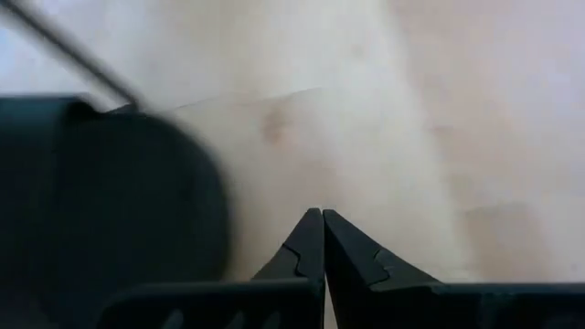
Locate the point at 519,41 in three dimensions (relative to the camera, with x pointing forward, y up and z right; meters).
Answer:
(0.139, 0.060, 0.107)

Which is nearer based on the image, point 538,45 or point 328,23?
point 538,45

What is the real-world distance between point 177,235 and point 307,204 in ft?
0.19

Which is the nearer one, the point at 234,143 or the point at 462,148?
the point at 462,148

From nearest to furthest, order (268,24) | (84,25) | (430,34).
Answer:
(430,34) < (268,24) < (84,25)

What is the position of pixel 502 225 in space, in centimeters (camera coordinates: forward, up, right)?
(11.4, -2.3, 8.1)

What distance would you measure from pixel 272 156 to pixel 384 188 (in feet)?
0.18

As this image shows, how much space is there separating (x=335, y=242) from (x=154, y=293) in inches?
2.16

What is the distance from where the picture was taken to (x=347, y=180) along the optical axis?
0.439ft

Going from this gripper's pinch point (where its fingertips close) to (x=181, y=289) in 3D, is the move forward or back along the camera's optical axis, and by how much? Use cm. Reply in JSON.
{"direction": "back", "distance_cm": 7.5}

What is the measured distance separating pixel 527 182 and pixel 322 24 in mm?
128

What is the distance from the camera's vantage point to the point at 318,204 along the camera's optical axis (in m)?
0.13

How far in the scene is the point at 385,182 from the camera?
13.0 centimetres

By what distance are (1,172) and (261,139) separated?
0.10 meters

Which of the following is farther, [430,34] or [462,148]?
[430,34]

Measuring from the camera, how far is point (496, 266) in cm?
11.0

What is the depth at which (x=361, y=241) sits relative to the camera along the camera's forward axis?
77 millimetres

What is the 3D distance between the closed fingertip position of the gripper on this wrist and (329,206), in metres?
0.02

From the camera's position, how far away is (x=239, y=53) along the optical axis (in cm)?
17.5

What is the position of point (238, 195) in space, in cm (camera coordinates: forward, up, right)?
(14.3, -1.3, -2.7)

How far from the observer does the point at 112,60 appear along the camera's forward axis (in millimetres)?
198

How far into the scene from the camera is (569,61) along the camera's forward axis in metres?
0.13

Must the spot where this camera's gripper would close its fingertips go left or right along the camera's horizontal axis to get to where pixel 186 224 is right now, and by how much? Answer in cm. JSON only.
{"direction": "left", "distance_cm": 5.8}

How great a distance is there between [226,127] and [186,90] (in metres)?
0.04

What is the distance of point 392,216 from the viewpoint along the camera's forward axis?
124mm

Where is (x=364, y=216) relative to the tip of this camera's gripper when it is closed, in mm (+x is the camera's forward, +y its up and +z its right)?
(17, -2, 20)

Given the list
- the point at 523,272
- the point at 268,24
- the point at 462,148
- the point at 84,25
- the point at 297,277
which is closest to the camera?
the point at 297,277
